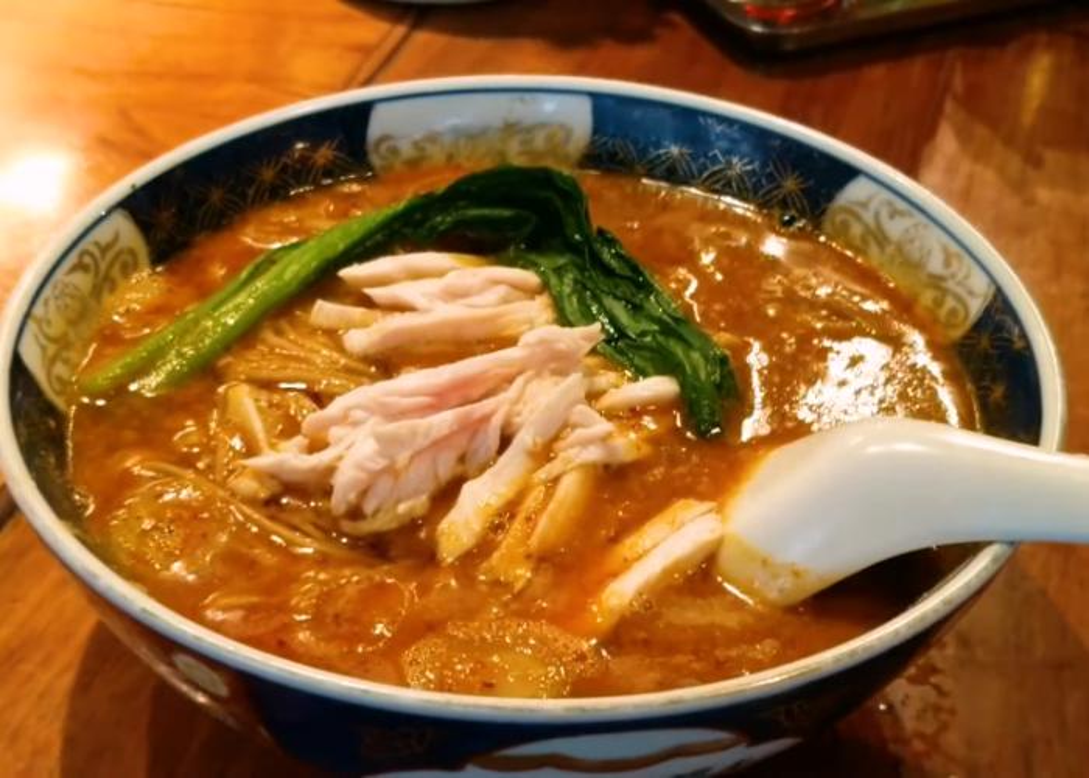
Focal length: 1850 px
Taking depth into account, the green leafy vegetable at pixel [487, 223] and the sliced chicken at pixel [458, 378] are 2.5 in apart.
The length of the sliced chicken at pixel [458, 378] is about 2.3 in.
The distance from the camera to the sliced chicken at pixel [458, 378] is 14.0 in.
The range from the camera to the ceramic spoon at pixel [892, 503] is 12.2 in.
